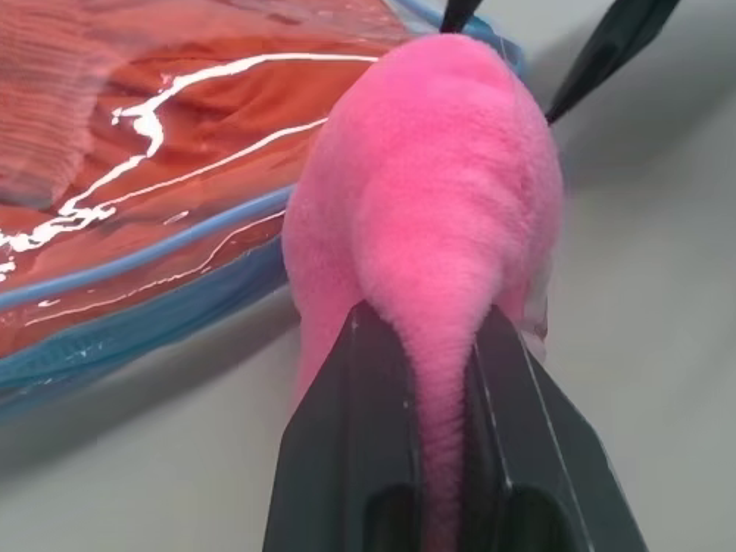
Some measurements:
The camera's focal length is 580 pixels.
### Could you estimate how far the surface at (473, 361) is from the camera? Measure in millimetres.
about 68 millimetres

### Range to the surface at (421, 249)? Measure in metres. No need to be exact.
about 0.07 metres

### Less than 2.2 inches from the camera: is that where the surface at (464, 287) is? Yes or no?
no

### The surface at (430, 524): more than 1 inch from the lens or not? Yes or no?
yes

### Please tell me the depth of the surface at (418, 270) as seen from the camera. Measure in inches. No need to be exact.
about 3 inches

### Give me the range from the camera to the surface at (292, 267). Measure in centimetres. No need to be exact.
about 12 centimetres

